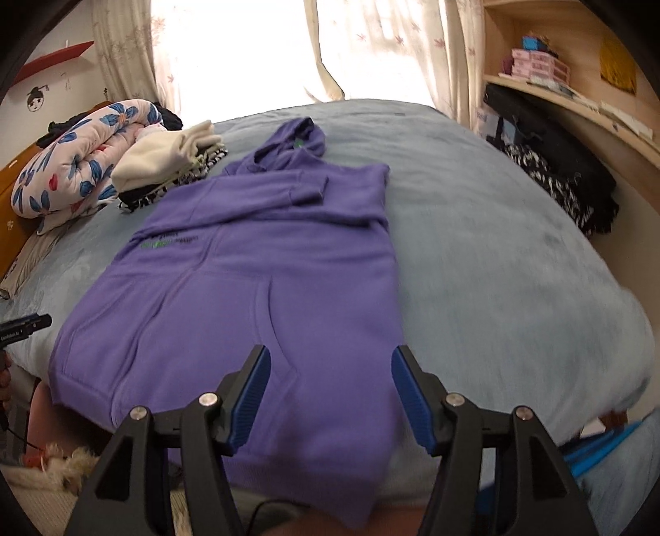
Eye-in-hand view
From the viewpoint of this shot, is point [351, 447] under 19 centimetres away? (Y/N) Y
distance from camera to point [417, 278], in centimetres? approx. 27.1 centimetres
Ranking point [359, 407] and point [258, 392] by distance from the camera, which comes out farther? point [359, 407]
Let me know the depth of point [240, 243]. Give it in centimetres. approx. 33.7 centimetres
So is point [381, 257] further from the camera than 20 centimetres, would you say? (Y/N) Y
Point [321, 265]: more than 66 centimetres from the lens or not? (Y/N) N
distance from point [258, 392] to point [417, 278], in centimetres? approx. 22.3 centimetres
